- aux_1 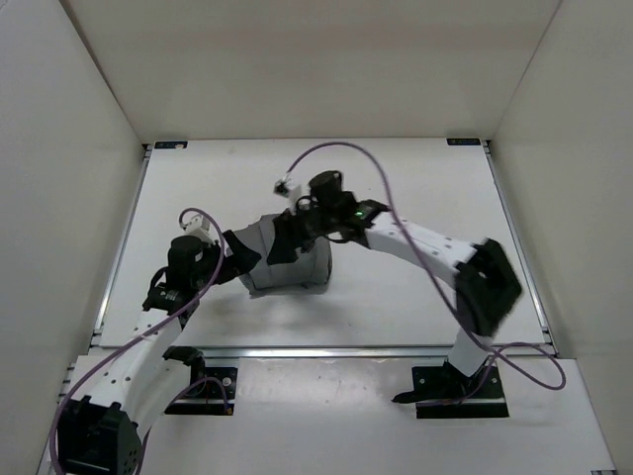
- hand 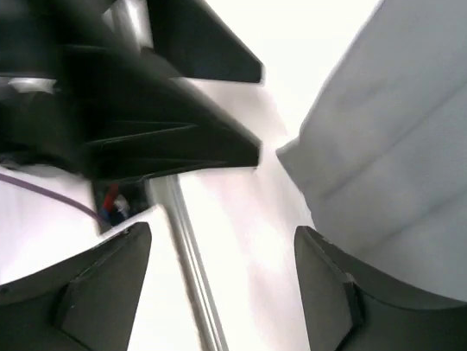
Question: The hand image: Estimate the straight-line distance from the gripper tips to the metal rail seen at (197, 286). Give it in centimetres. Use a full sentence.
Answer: The distance separating the metal rail seen at (197, 286) from the fingertips is 24.4 cm.

